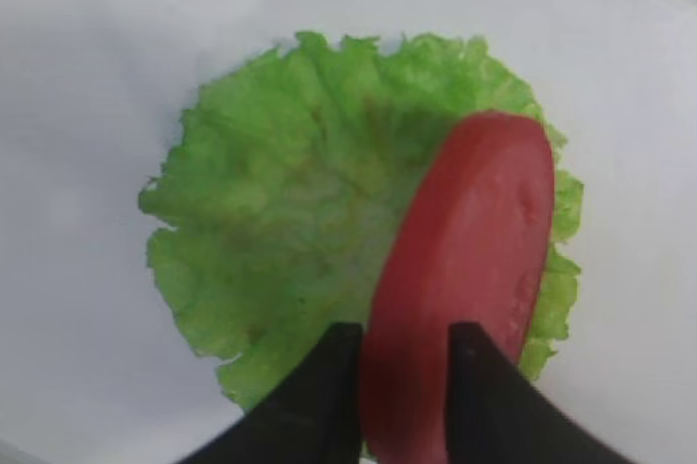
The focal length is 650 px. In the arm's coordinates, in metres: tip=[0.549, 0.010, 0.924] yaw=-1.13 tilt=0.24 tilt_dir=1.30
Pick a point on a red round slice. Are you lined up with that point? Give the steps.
Red round slice: at (469, 274)
Spot straight below the gripper: (405, 419)
Error right in the picture: about 0.010 m
Error up in the picture: about 0.023 m
Picture right, in the arm's axes = (cos(yaw), sin(yaw)) = (cos(-1.13), sin(-1.13)) = (0.427, -0.904)
Picture up, in the arm's axes = (-sin(yaw), cos(yaw)) = (0.904, 0.427)
Move = error right * picture right + error up * picture up = 0.010 * (0.427, -0.904) + 0.023 * (0.904, 0.427) = (0.025, 0.001) m
Goal = tip + move = (0.549, 0.010) + (0.025, 0.001) = (0.574, 0.011) m
Distance to move = sqrt(0.025^2 + 0.001^2) = 0.025 m
Lined up (within 0.02 m)? 0.025 >= 0.02, so no
